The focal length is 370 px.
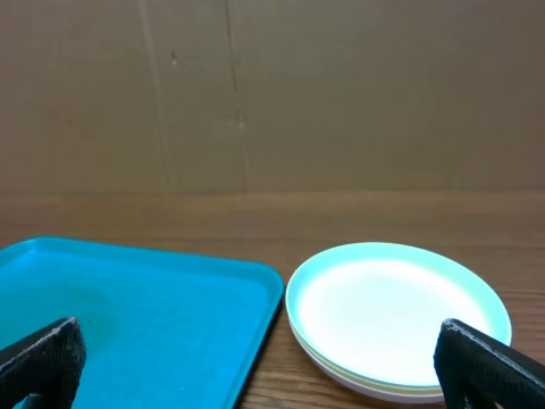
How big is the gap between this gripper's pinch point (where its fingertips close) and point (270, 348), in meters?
0.252

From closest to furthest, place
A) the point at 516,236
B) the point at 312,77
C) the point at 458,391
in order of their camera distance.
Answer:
the point at 458,391
the point at 516,236
the point at 312,77

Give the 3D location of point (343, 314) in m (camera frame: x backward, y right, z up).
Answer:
(-0.349, 0.066, -0.103)

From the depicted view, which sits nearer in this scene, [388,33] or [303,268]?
[303,268]

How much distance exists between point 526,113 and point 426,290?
0.333 m

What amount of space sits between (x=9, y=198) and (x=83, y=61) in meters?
0.342

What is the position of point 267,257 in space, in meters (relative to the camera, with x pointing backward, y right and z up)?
(-0.457, -0.007, -0.065)

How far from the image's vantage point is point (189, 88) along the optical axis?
0.594 metres

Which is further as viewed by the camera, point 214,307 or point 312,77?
point 312,77

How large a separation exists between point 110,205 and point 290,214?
33.3 centimetres

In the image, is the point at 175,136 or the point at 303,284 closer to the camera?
the point at 303,284

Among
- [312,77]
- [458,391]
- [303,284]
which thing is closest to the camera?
[458,391]

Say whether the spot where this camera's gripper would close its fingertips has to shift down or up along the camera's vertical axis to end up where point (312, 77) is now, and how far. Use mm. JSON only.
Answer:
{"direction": "up", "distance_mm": 225}

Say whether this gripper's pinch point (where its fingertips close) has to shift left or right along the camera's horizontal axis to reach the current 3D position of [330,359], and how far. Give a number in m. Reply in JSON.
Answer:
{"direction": "right", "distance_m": 0.048}

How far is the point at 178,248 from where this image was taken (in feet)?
1.626

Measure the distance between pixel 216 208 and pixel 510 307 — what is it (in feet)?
1.345

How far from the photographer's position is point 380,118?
56.2 centimetres

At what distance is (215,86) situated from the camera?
586 millimetres

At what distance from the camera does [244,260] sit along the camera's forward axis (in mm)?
456

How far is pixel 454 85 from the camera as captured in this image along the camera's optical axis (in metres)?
0.527

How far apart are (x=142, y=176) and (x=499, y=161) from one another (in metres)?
0.591

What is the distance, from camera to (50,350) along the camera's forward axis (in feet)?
0.259

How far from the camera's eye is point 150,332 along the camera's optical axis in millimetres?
353

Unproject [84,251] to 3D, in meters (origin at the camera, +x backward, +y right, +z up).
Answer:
(-0.492, -0.257, -0.064)

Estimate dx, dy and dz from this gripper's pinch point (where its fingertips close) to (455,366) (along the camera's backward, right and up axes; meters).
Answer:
(0.007, 0.047, -0.003)

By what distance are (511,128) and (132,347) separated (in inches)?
22.30

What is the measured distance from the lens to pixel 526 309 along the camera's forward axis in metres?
0.345
